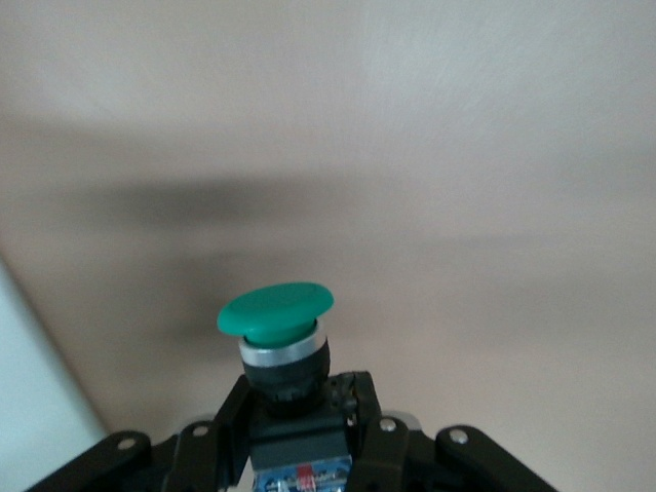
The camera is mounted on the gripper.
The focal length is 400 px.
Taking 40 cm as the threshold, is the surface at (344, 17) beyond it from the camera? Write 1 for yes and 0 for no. 0
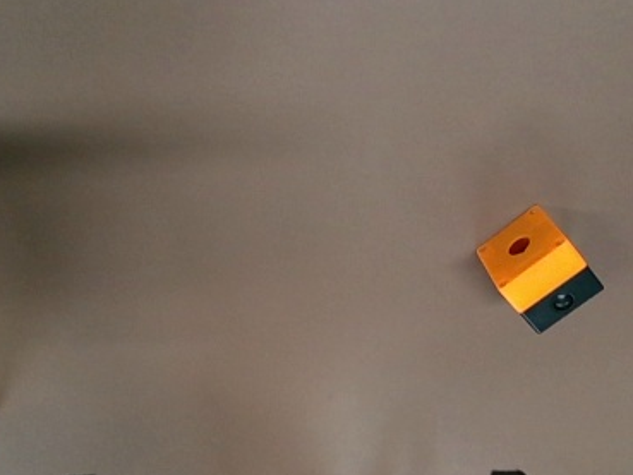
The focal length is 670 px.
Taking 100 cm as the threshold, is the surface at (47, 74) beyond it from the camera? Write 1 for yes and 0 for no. 0
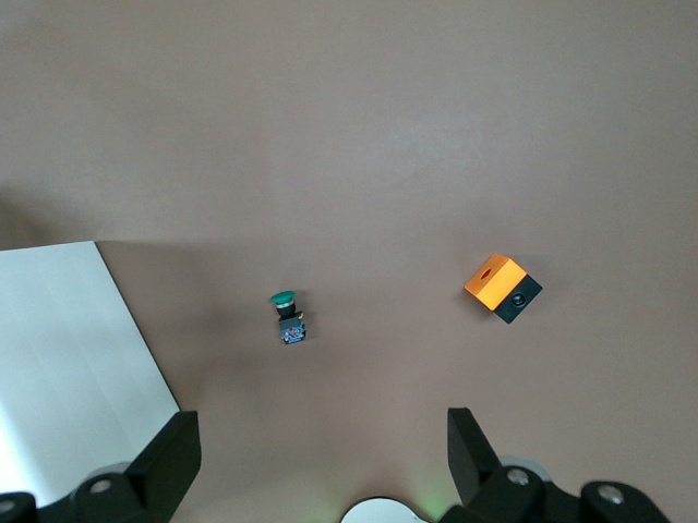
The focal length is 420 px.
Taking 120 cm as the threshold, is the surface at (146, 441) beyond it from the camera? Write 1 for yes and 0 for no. 0
